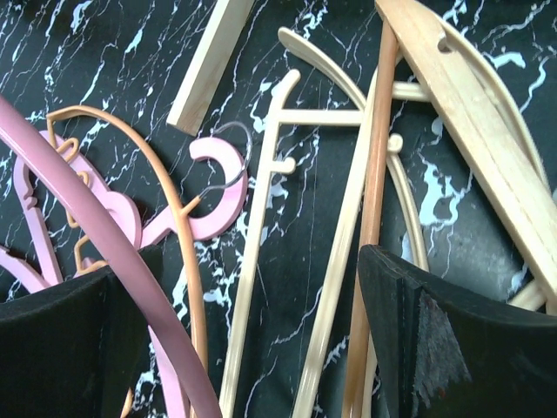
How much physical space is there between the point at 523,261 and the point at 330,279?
0.094m

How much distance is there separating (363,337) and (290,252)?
2.85 inches

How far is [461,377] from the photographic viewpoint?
0.071 metres

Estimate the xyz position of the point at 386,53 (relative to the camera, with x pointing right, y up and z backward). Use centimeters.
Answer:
(5.8, 8.6, -18.4)

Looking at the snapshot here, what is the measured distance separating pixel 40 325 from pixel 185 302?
18.8 centimetres

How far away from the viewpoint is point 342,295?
200 millimetres

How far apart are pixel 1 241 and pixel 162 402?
0.289 metres

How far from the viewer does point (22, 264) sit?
1.111 feet

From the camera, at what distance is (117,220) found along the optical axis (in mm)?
288

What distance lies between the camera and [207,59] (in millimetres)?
261

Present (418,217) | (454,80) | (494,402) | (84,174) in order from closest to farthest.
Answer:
(494,402) < (454,80) < (418,217) < (84,174)

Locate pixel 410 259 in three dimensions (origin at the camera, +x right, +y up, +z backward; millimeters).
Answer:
(72, -26, -188)

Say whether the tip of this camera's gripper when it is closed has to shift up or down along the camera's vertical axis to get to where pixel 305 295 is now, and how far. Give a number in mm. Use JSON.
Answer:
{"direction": "down", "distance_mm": 35}

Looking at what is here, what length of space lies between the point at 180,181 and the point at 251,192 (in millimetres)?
69

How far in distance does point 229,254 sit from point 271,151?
0.258ft

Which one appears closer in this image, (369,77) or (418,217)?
(418,217)

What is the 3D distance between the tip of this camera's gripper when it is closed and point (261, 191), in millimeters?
72

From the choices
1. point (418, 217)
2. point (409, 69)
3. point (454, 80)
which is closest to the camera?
point (454, 80)

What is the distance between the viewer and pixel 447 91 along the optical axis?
0.166m

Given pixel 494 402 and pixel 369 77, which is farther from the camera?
pixel 369 77

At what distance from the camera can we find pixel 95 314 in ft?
0.296

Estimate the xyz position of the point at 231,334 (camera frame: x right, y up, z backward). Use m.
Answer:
(-0.028, -0.073, -0.204)

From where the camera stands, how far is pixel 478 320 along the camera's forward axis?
66mm

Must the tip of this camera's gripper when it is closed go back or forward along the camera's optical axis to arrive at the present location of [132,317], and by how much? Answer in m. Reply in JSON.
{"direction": "back", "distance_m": 0.034}

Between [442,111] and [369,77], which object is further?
[369,77]

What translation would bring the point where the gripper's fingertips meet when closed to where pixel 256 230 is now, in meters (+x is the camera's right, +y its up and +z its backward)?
(-0.006, 0.006, -0.061)

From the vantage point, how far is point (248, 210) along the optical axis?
0.242 metres
